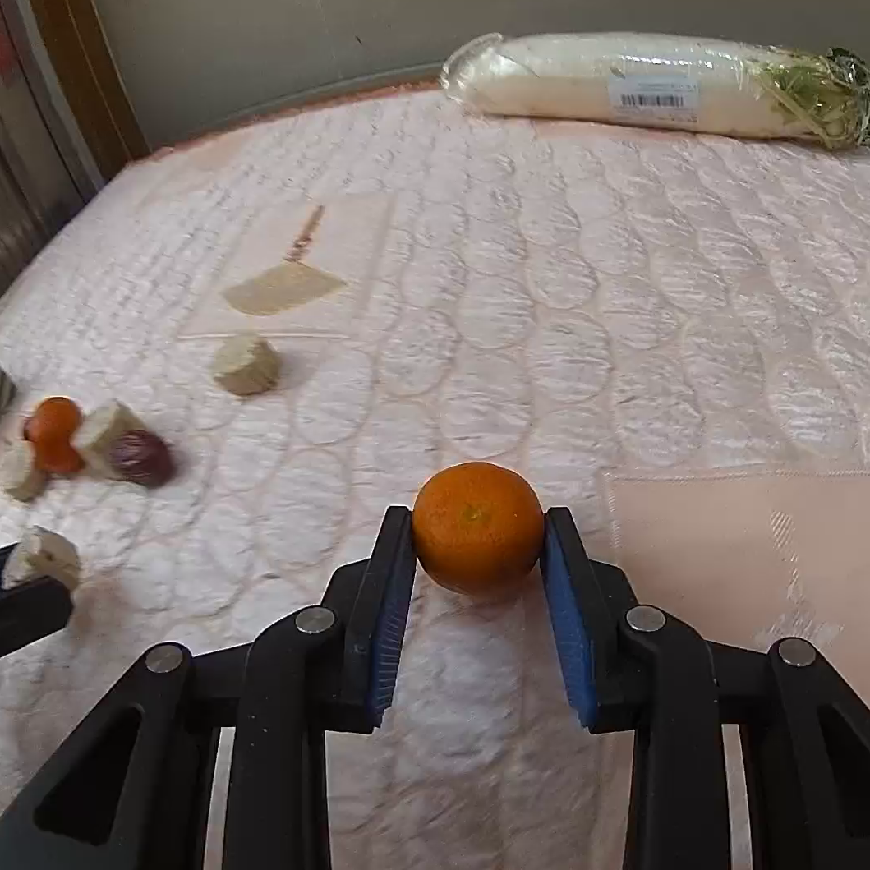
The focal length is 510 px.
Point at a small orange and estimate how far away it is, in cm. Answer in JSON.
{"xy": [475, 514], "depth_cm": 10.9}
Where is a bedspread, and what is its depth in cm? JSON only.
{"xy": [585, 299], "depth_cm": 19.7}
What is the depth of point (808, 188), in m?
0.232
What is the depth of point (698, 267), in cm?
20.0
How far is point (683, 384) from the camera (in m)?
0.162
